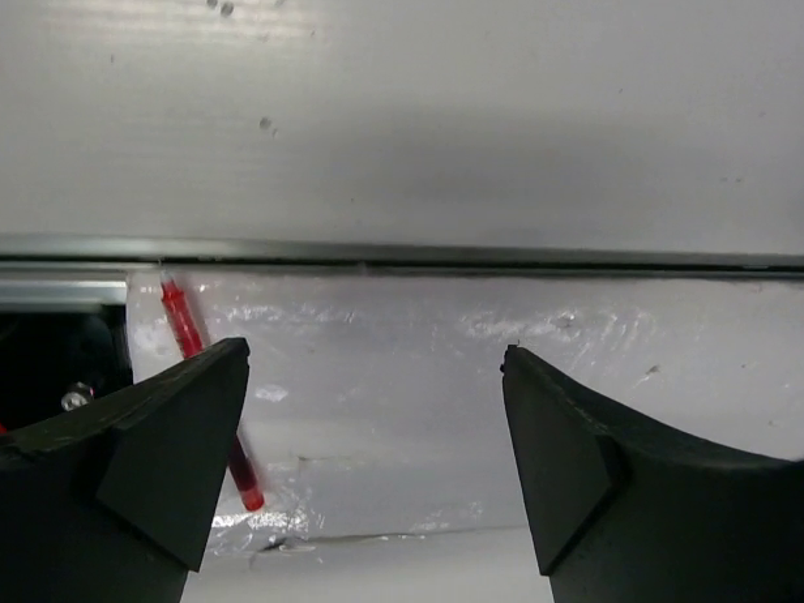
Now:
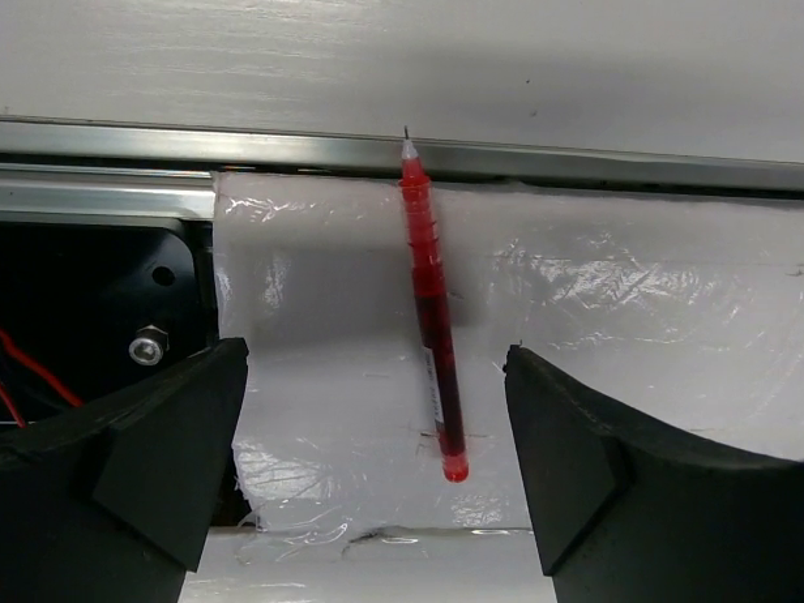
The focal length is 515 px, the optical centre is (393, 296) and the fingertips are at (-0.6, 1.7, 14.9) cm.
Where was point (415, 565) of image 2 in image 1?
[312, 572]
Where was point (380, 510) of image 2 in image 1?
[280, 523]
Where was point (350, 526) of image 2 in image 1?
[254, 538]
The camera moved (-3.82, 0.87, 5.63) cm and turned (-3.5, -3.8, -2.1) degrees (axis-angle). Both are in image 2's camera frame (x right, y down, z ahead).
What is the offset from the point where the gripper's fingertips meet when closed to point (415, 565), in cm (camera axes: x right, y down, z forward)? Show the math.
In image 1: (312, 572)
Lens distortion: small
With the camera's turn undone = (312, 572) rotated by (3.5, 3.8, 2.1) degrees = (339, 528)
Parallax in x = 339 - 415 = -76 px
Pixels from centre = 339 - 393 = -54 px
Depth = (focal length * move right - pixels from centre * move ahead) / parallax = (515 * (-3.82) - (-54) * 5.63) / (-76) = (-1967.3 - (-304.02)) / (-76) = -1663.28 / (-76) = 21.9 cm
Right of the camera = (x - centre x) * depth / focal length = (415 - 393) * 21.9 / 515 = 0.9 cm
Down from the camera = (y - centre y) * depth / focal length = (565 - 296) * 21.9 / 515 = 11.4 cm
From the fingertips = (right, down, depth) - fingertips = (0.9, 11.4, 21.9) - (-0.6, 1.7, 14.9) = (1.5, 9.7, 7.0) cm
Is that point where the fingertips would close? no
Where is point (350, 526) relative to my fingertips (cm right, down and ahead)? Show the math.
In image 1: (254, 538)
Lens distortion: small
With the camera's turn undone = (254, 538) rotated by (3.5, 3.8, 2.1) degrees = (285, 493)
Parallax in x = 285 - 350 = -65 px
Pixels from centre = 285 - 393 = -108 px
Depth = (focal length * move right - pixels from centre * move ahead) / parallax = (515 * (-3.82) - (-108) * 5.63) / (-65) = (-1967.3 - (-608.04)) / (-65) = -1359.26 / (-65) = 20.9 cm
Right of the camera = (x - centre x) * depth / focal length = (350 - 393) * 20.9 / 515 = -1.7 cm
Down from the camera = (y - centre y) * depth / focal length = (526 - 296) * 20.9 / 515 = 9.3 cm
From the fingertips = (right, down, depth) - fingertips = (-1.7, 9.3, 20.9) - (-0.6, 1.7, 14.9) = (-1.1, 7.6, 6.0) cm
Is that point where the fingertips would close? no
